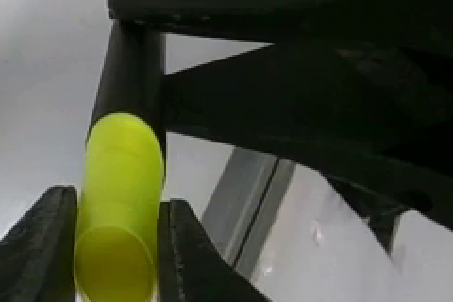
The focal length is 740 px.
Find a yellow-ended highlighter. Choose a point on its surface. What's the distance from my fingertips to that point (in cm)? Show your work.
Where the fingertips would meet: at (115, 210), depth ≈ 14.9 cm
Yellow-ended highlighter: at (127, 157), depth ≈ 14.4 cm
Ahead = object depth - fingertip depth = 14.4 - 14.9 = -0.5 cm
Right of the fingertips ≈ 0.3 cm
Down from the fingertips ≈ -1.1 cm
Straight-line distance = √(ahead² + right² + down²) = √((-0.5)² + 0.3² + (-1.1)²) = 1.2 cm
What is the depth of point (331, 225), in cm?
54.3
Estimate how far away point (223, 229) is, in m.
0.480
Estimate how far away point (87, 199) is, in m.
0.136
